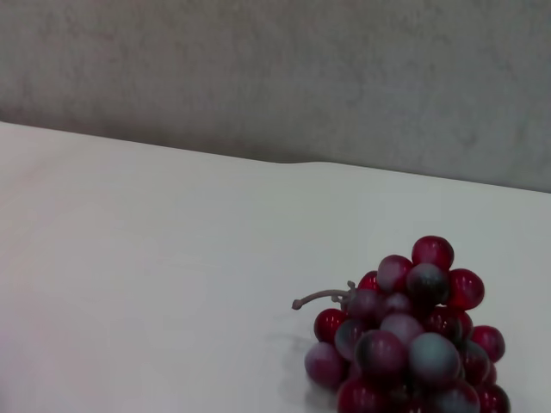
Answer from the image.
nearer the camera, pixel (355, 163) or pixel (121, 195): pixel (121, 195)
measured depth of pixel (528, 116): 479 mm
pixel (389, 80) distance from viewpoint: 495 mm
